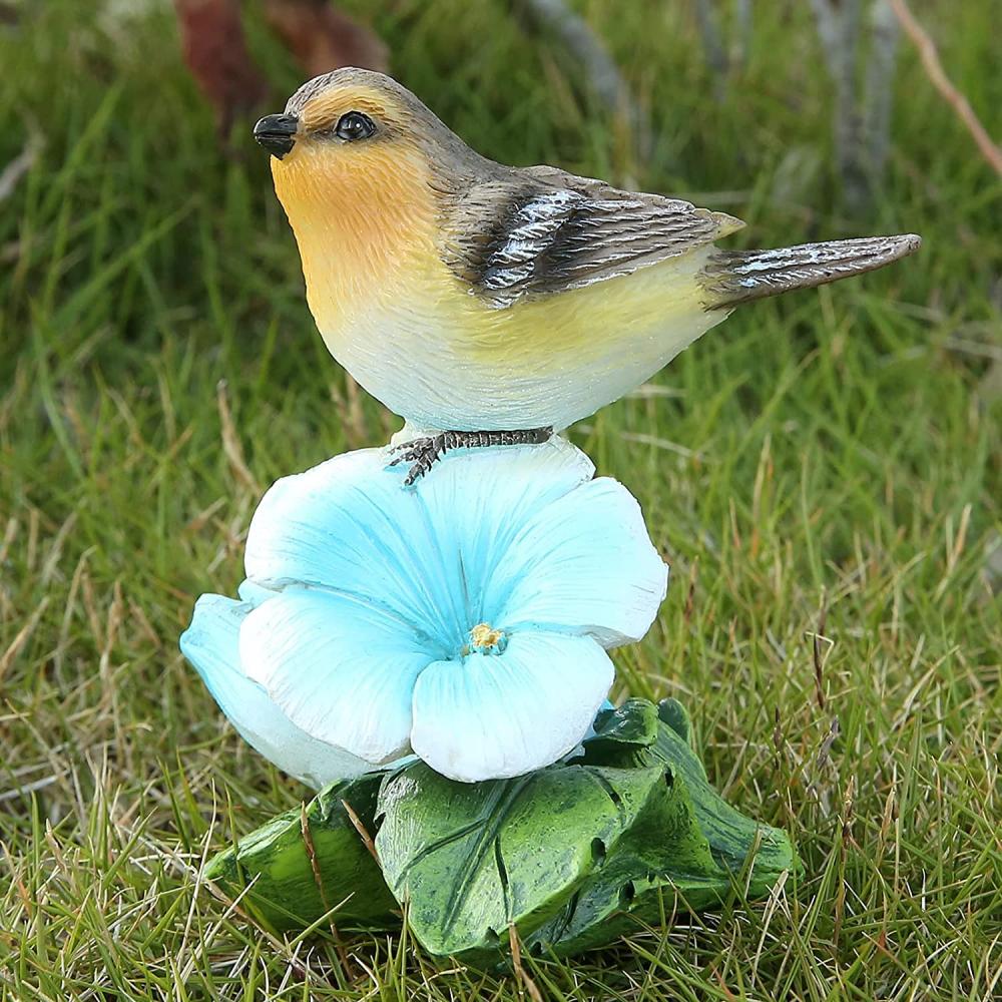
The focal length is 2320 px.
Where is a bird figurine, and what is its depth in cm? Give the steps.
Location: (499, 268)
Endpoints: (289, 217), (910, 253)
Size in pixels = sqrt((910 - 289)^2 + (253 - 217)^2) = 622 px
Actual size ≈ 11.8 cm
Depth = focal length * actual size / size in pixels = 2320 * 11.8 / 622 = 44.0 cm
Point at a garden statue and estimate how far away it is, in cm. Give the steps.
Location: (476, 550)
Endpoints: (470, 959), (482, 159)
Size in pixels = sqrt((482 - 470)^2 + (959 - 159)^2) = 800 px
Actual size ≈ 15.3 cm
Depth = focal length * actual size / size in pixels = 2320 * 15.3 / 800 = 44.4 cm
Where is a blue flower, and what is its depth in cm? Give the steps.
Location: (430, 611)
Endpoints: (197, 667), (658, 559)
Size in pixels = sqrt((658 - 197)^2 + (667 - 559)^2) = 473 px
Actual size ≈ 9.1 cm
Depth = focal length * actual size / size in pixels = 2320 * 9.1 / 473 = 44.6 cm
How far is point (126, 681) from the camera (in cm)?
58.4
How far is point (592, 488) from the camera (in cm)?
44.8
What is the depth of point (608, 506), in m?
0.445
